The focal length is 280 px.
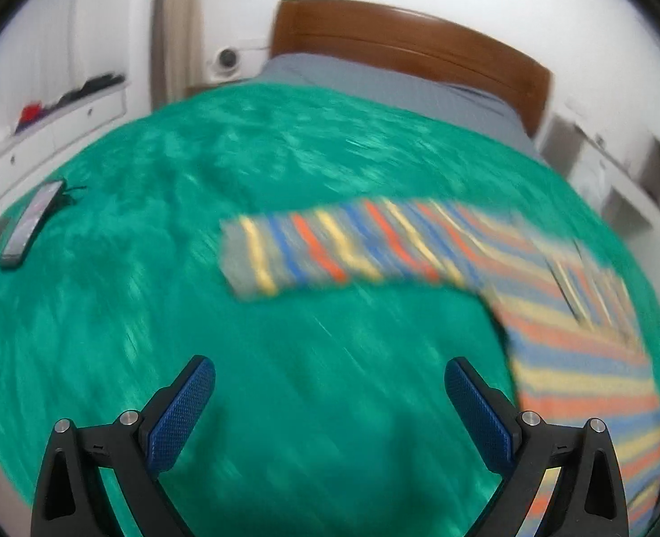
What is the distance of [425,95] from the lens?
3.767 feet

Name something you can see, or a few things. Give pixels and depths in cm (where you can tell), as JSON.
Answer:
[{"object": "phone", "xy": [28, 225]}, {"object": "sweater", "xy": [578, 363]}, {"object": "bedspread", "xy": [151, 295], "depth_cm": 18.4}]

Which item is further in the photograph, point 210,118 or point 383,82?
point 383,82

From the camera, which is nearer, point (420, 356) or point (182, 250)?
point (420, 356)

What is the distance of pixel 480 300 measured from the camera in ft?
0.758

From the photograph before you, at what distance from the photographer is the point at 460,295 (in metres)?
0.232

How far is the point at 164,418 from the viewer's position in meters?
0.062

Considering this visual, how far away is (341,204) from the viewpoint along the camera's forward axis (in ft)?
0.990

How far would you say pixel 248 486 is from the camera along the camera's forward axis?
4.31 inches

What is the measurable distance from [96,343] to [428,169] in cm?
50.7

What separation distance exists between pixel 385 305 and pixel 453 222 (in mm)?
181

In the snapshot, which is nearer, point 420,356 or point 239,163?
point 420,356

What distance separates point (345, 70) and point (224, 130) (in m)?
1.137

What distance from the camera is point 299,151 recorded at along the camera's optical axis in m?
0.400

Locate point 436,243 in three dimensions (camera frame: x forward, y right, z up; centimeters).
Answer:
(27.8, 11.3, 2.7)

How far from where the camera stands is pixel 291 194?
306 millimetres

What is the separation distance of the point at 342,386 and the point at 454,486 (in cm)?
10.1

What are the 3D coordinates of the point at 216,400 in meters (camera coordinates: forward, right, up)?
(0.142, -0.068, -0.078)
